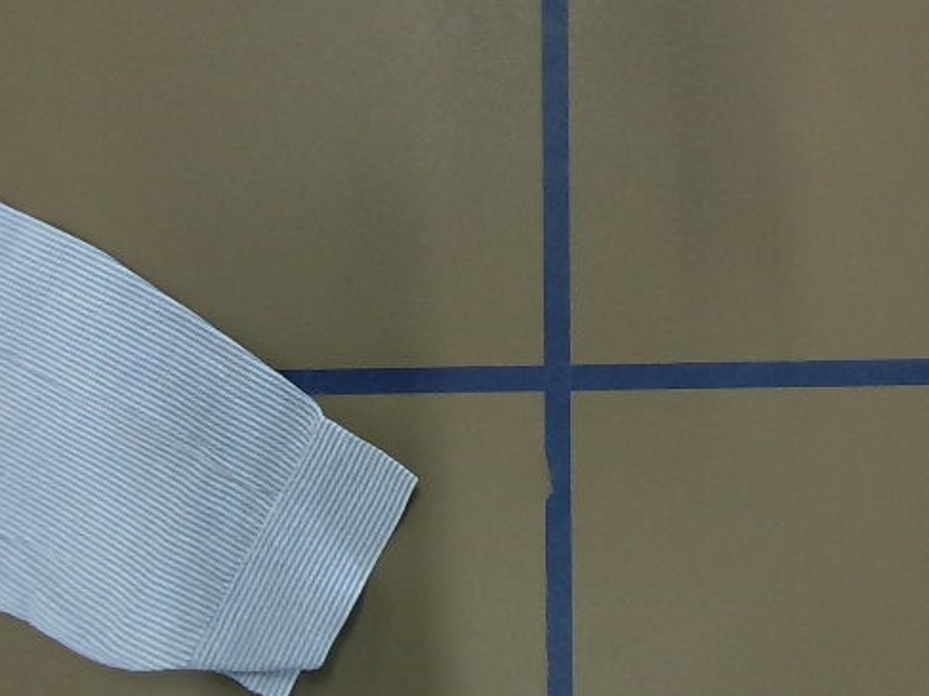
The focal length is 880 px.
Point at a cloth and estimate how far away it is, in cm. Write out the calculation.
Position in the image: (119, 483)
Opposite edges: (13, 615), (167, 295)
Size in the image = √((167 - 13)² + (615 - 295)²) = 355 px
Real size ≈ 13.3 cm
Depth = focal length · real size / size in the image = 880 · 13.3 / 355 = 33.0 cm
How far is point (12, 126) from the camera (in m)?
0.336
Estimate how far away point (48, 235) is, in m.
0.332
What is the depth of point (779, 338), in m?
0.326
